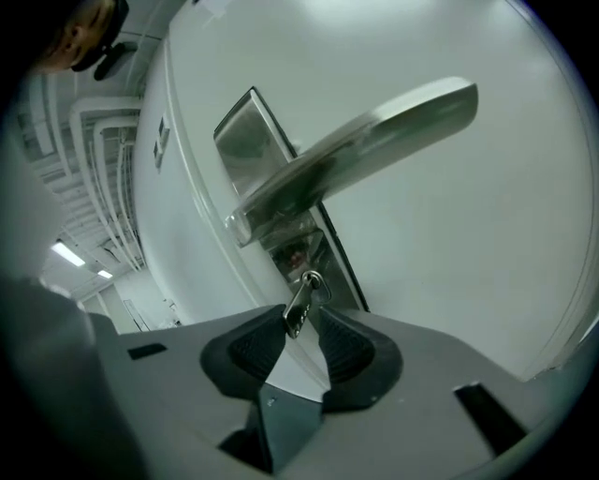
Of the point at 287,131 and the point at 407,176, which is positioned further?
the point at 287,131

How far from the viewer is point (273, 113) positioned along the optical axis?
131 mm

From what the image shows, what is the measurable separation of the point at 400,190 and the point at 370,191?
0.089 ft

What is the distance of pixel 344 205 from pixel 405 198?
57 millimetres

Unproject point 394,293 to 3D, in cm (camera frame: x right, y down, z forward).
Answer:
(10.5, 6.3, 13.8)

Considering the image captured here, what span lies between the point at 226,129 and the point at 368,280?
25.4 cm

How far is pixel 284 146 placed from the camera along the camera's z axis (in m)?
0.136

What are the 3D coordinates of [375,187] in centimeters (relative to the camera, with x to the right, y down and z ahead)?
(6.7, -4.5, 11.5)

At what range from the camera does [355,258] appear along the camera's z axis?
0.141 m

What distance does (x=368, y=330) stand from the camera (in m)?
0.062

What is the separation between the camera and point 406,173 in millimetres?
101

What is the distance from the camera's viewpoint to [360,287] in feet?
0.497

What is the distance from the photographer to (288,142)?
0.135 metres

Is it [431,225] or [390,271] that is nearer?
[431,225]

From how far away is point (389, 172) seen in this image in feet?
0.349

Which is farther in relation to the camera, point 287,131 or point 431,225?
point 287,131

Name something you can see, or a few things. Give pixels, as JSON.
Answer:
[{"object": "silver key", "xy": [300, 305]}, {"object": "white door", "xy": [468, 271]}, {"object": "silver lever handle", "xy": [365, 151]}]

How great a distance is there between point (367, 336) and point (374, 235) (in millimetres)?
96
